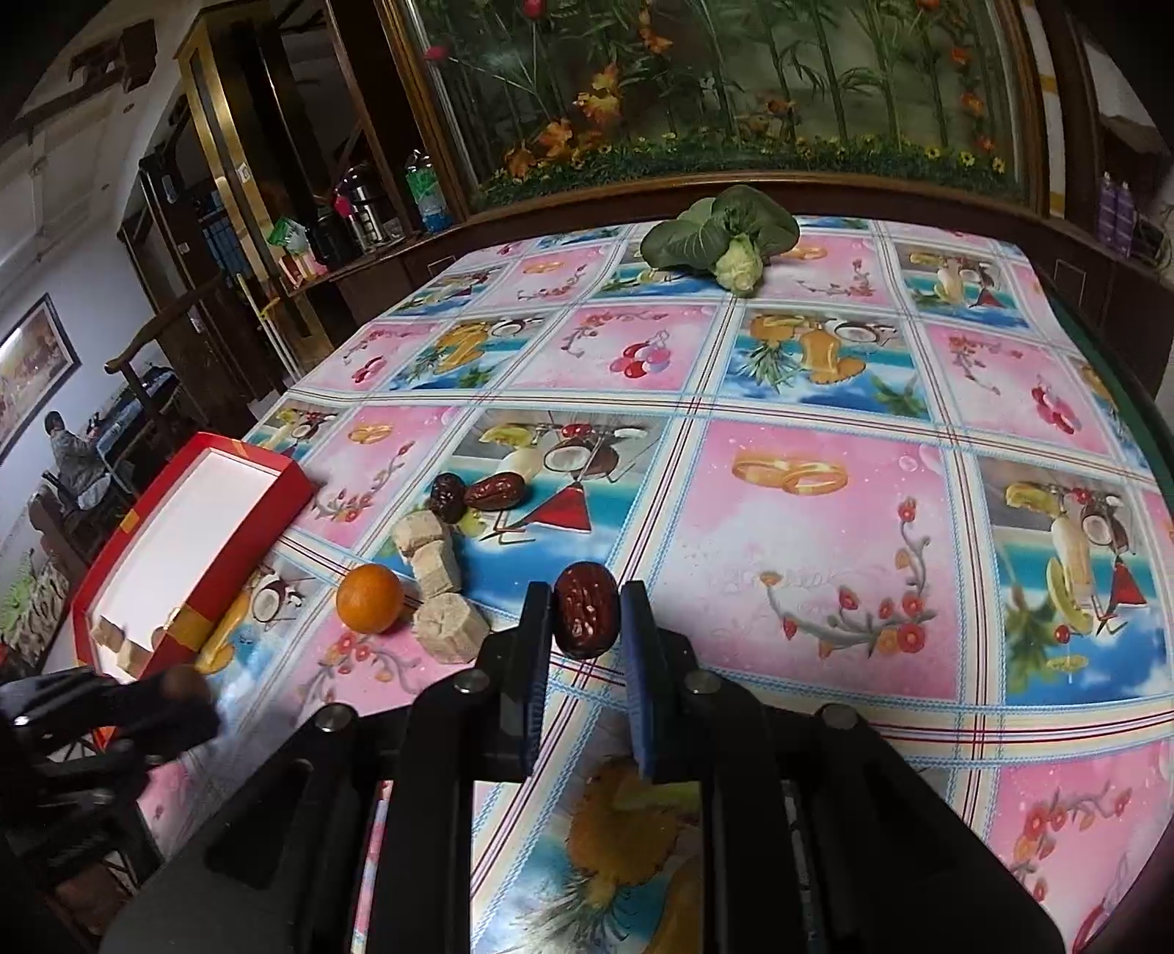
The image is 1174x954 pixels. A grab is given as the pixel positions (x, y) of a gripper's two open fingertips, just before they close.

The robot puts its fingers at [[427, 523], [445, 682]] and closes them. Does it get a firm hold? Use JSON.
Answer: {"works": true}

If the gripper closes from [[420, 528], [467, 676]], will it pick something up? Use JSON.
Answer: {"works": true}

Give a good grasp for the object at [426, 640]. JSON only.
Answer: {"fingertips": [[392, 671], [529, 605]]}

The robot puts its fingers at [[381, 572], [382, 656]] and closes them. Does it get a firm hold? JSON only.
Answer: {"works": true}

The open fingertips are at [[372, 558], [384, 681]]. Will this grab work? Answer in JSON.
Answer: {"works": true}

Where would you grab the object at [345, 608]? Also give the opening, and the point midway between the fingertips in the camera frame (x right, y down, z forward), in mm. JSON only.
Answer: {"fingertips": [[383, 664], [387, 563]], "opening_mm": 56, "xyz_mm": [-88, 56, 182]}

